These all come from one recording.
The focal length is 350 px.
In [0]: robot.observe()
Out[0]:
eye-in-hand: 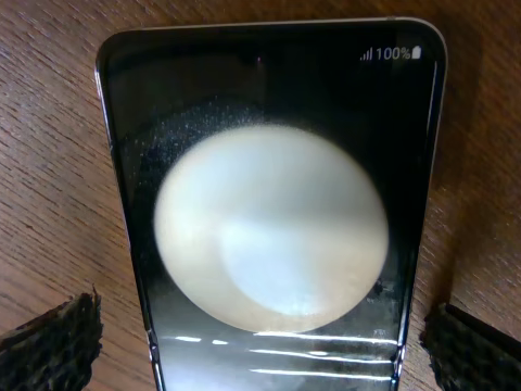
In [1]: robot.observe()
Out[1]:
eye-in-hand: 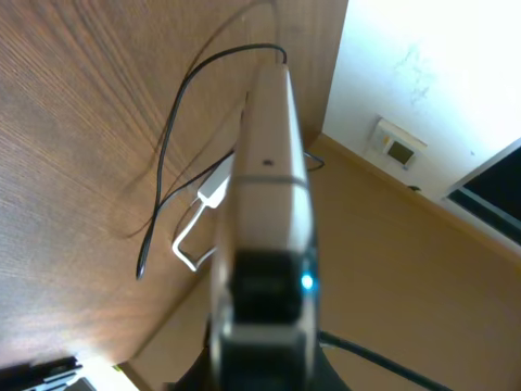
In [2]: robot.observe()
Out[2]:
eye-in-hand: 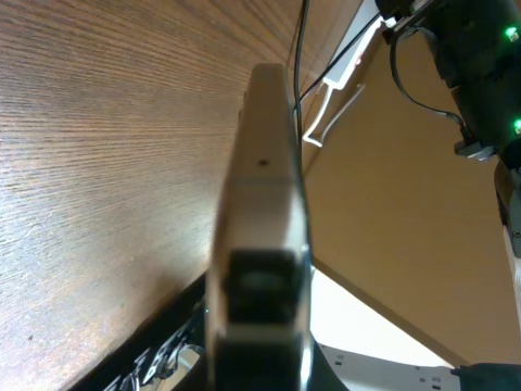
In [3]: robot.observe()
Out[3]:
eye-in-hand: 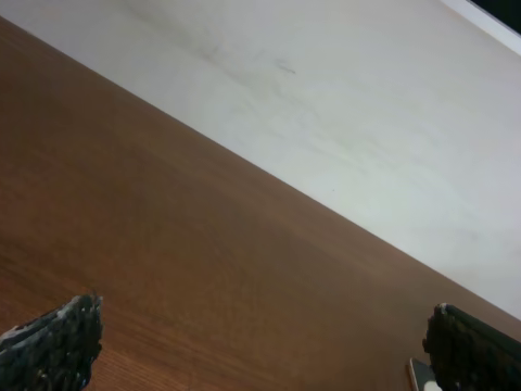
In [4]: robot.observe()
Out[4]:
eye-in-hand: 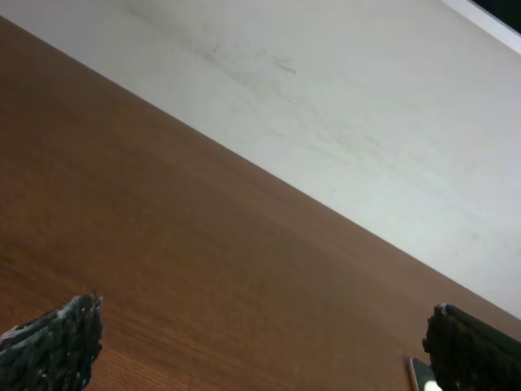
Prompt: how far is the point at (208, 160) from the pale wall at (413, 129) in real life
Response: 34.0 cm

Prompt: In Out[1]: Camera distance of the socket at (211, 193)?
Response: 56.8 cm

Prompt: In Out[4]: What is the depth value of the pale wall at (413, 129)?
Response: 57.7 cm

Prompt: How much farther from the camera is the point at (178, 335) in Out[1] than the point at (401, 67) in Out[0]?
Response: 82.1 cm

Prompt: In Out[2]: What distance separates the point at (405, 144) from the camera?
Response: 83.7 cm

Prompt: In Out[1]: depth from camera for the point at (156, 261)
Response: 61.1 cm

